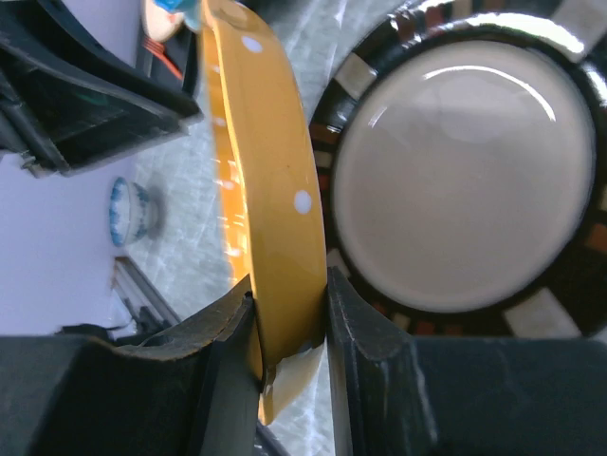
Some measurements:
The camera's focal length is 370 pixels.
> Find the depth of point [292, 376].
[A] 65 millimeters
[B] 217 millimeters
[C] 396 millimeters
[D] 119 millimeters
D
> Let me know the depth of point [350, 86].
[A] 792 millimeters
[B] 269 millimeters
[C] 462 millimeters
B
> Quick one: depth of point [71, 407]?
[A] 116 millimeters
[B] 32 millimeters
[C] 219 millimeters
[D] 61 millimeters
B
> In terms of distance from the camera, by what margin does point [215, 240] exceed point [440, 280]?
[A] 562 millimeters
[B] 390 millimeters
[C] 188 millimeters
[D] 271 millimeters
D
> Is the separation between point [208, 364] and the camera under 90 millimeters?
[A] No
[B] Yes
B
